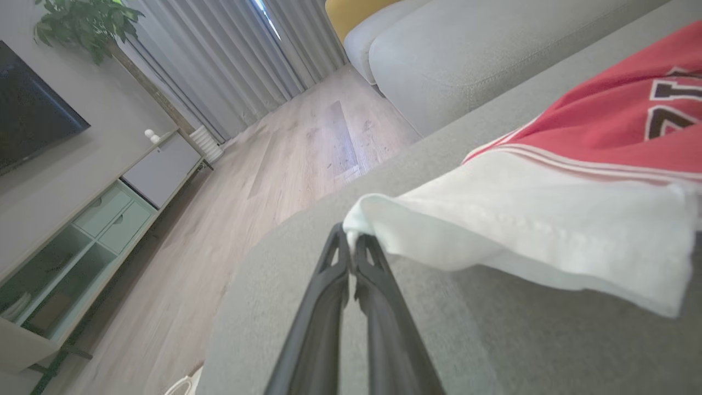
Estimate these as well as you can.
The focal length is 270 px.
* **less depth (point 85,84 vs the low cabinet at 82,231):** The low cabinet at 82,231
* **distance from point 286,103 to the low cabinet at 82,231:** 2.42 m
* **foreground pick, point 286,103 vs point 137,287:** Point 137,287
* **point 114,16 distance to camera:** 2.11 m
* **farther from camera (point 120,16 vs point 122,275):** Point 120,16
* **range to point 88,127:** 1.91 m
* **straight-line distance point 120,16 to point 137,287:** 2.28 m
